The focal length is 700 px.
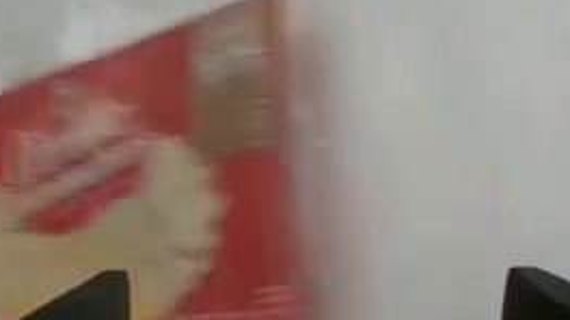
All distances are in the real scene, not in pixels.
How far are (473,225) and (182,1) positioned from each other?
0.121 meters

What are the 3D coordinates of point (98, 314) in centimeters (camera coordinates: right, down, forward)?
(-2.4, 2.0, 8.7)

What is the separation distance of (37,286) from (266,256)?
0.087 metres

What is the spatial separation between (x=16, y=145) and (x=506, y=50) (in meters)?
0.163

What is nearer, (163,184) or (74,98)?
(163,184)

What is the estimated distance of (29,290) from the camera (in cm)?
22.2

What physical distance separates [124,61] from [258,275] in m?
0.085

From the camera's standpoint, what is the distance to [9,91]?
24.8 cm

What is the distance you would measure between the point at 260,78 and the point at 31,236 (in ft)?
0.318

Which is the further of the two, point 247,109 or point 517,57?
point 247,109

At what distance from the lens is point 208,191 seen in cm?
19.2

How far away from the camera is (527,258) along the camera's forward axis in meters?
0.156

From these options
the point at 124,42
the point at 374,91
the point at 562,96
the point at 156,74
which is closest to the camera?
the point at 562,96

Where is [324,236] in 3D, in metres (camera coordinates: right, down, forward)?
(0.010, 0.020, 0.184)

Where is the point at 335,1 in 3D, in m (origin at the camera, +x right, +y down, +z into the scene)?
(0.014, -0.044, 0.197)

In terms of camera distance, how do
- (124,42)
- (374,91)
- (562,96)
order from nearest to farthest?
1. (562,96)
2. (374,91)
3. (124,42)

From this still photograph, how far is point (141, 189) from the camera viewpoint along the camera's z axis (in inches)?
8.02

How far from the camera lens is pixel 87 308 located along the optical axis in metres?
0.087

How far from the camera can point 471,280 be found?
162 mm

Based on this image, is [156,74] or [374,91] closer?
[374,91]

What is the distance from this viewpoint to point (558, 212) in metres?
0.155

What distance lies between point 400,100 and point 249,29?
0.048 m

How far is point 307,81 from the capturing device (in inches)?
7.76
